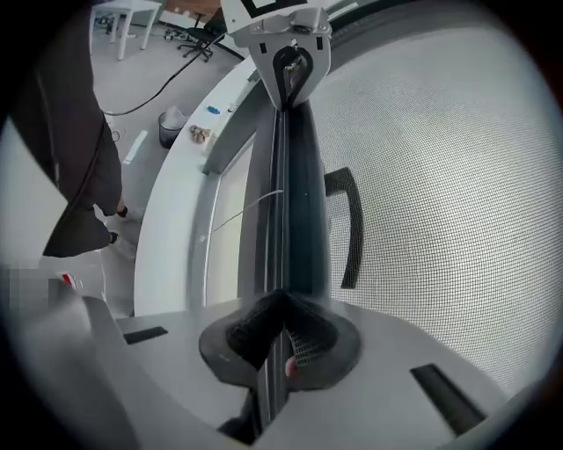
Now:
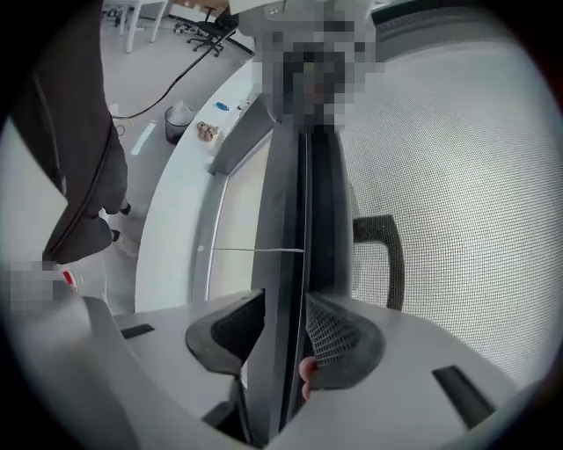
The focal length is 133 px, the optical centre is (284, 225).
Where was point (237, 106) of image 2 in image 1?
[228, 109]
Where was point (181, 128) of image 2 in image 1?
[174, 132]
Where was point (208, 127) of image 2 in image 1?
[200, 130]
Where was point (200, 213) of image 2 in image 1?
[195, 213]
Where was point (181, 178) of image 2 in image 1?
[176, 180]
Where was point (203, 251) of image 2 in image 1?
[199, 251]
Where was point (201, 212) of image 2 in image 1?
[196, 212]
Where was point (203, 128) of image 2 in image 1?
[196, 131]
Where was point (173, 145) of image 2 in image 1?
[167, 149]
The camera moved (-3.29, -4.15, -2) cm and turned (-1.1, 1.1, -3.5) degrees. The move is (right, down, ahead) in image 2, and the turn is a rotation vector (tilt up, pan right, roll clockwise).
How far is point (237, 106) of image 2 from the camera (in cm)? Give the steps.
Same point in image 1: (228, 109)
Lens distortion: too large to triangulate
Depth ≈ 80.8 cm
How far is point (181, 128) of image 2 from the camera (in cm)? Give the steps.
Same point in image 1: (174, 132)
Lens distortion: too large to triangulate
Depth ≈ 63.5 cm
